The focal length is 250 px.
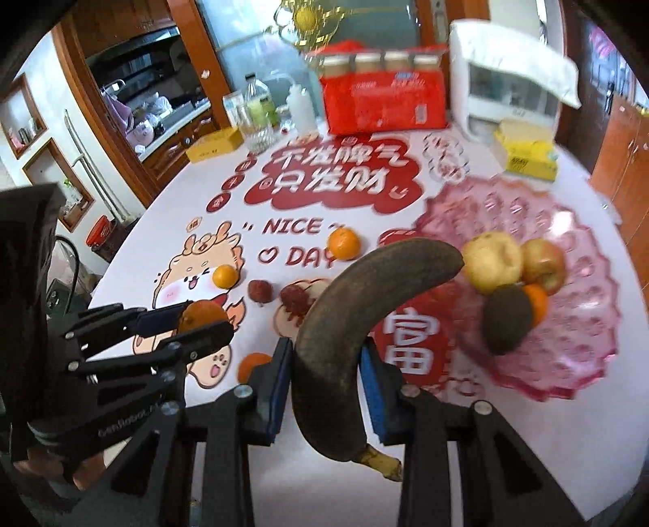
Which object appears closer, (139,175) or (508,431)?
(508,431)

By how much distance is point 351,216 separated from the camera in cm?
35.0

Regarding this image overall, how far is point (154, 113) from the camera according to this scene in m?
1.083

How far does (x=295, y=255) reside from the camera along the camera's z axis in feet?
1.079

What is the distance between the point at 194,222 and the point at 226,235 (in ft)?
0.378

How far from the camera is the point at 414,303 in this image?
0.844 feet

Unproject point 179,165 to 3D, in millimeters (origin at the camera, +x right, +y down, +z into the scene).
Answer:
(-969, -759, 1318)

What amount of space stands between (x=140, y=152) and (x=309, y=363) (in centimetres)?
155.9

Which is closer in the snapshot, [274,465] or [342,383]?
[342,383]

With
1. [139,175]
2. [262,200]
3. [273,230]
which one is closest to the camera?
[273,230]

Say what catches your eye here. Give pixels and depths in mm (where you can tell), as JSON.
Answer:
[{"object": "tangerine", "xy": [538, 302], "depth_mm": 175}, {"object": "kiwi", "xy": [507, 320], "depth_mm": 158}, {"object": "dark brown banana", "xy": [365, 292], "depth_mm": 110}, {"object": "pink plate", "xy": [568, 345]}]

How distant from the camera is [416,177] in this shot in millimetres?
376

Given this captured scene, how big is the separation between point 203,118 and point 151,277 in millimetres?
1685

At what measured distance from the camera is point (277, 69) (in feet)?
1.739

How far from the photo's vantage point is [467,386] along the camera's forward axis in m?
0.195

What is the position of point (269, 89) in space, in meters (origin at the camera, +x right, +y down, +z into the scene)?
(-0.156, -0.532, 0.533)

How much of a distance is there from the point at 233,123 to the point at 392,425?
85.7 centimetres

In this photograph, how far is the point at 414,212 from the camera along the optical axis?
13.08 inches
